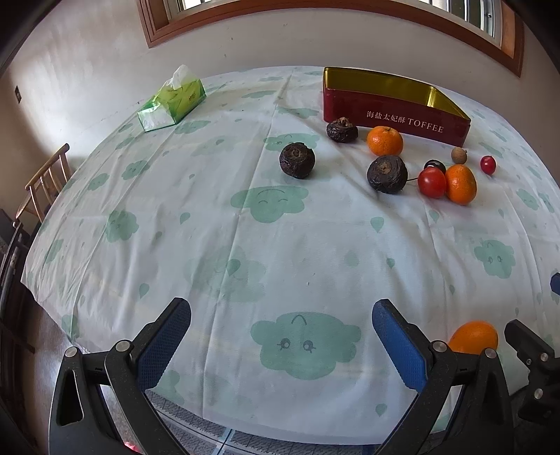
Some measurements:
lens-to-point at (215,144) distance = 10.4 in
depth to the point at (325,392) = 4.1 in
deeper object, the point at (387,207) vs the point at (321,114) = the point at (321,114)
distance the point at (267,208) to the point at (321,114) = 7.9 in
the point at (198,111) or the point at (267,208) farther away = the point at (198,111)
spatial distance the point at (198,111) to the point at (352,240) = 15.3 in
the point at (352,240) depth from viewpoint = 6.4 in
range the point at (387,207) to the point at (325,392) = 6.1 in
